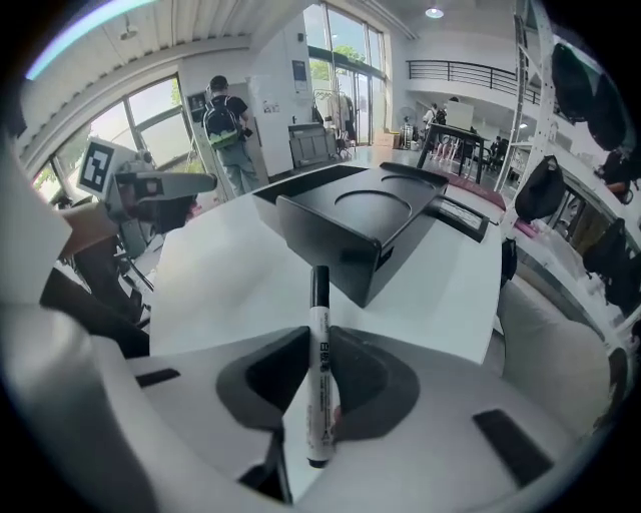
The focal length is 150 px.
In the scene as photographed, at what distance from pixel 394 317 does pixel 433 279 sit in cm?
7.6

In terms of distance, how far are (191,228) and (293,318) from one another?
1.242ft

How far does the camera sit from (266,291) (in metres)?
0.172

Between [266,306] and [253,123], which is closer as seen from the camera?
[266,306]

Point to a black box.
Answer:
[351,225]

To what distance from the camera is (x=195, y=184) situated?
0.151 m

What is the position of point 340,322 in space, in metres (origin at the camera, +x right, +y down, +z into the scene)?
(0.019, 0.065, 0.137)

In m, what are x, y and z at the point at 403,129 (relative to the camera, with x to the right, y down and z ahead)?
(2.712, -4.059, 3.722)

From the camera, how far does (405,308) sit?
139 millimetres

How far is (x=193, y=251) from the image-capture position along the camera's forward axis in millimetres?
248

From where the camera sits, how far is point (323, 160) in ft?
9.295

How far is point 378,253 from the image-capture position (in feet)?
0.312

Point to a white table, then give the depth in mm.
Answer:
(231, 266), 209 mm

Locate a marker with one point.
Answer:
(317,382)

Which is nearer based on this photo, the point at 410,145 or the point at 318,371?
the point at 318,371

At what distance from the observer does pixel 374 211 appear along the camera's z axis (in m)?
0.139

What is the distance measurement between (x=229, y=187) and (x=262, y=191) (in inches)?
97.25

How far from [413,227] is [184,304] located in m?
0.297

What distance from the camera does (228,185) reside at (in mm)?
2091

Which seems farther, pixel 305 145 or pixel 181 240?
pixel 305 145
